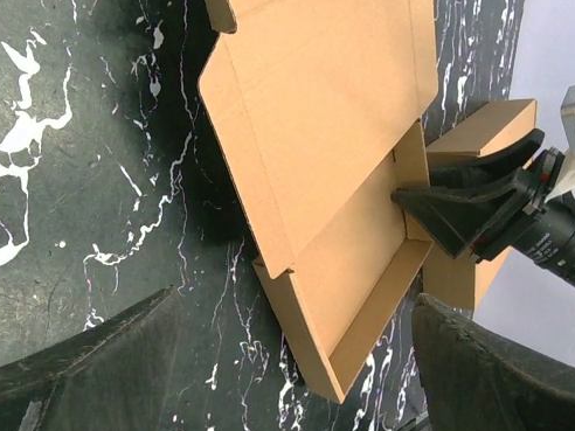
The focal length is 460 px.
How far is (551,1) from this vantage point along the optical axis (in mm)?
773

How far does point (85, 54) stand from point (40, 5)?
0.072ft

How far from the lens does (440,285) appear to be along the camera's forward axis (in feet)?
1.679

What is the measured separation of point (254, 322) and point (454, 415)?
19.8 centimetres

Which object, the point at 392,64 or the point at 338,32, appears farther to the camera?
the point at 392,64

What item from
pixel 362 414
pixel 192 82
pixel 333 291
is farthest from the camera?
pixel 362 414

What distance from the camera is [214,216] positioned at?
25.4 centimetres

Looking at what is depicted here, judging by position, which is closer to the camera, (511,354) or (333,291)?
(511,354)

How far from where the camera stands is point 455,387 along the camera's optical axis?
0.338ft

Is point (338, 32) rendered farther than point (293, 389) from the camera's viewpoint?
No

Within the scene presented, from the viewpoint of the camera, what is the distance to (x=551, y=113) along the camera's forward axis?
2.456 feet

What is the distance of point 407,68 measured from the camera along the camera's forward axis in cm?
34.7

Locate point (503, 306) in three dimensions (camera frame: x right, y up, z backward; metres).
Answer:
(0.369, -0.156, -0.763)

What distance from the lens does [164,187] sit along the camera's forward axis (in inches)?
8.87

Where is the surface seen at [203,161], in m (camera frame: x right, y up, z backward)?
(-0.044, 0.028, -0.244)

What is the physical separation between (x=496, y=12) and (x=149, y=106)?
588 mm

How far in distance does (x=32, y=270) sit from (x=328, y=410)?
0.286 m

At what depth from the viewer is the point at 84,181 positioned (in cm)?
19.3

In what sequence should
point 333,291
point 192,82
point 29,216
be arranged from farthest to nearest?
point 333,291
point 192,82
point 29,216

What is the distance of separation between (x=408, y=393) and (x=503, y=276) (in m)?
0.336

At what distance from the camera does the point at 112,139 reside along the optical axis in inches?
7.92

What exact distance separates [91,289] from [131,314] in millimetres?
94

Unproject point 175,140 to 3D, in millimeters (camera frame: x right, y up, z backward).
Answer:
(-54, 36, -228)
